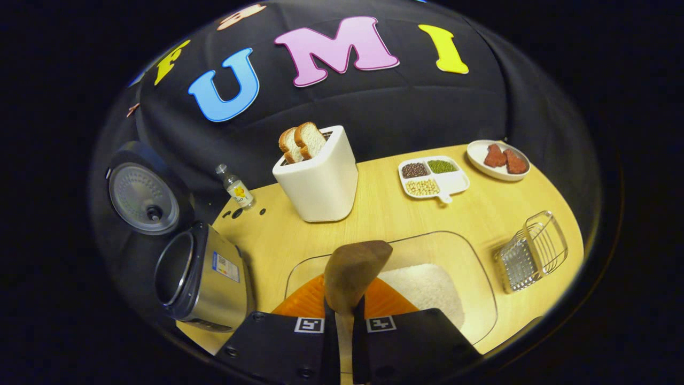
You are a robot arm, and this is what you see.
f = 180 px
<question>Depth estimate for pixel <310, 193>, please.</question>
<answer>Approx. 31.0cm.</answer>
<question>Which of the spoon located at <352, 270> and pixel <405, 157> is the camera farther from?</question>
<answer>Pixel <405, 157>.</answer>
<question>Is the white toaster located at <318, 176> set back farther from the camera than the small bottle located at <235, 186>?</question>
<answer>No.</answer>
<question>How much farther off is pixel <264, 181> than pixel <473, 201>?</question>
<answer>Approx. 38.6cm.</answer>
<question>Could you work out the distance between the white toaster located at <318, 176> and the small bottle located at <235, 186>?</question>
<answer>Approx. 33.6cm.</answer>
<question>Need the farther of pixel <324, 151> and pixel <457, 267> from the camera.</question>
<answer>Pixel <324, 151>.</answer>
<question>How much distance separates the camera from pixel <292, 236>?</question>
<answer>Approx. 37.1cm.</answer>
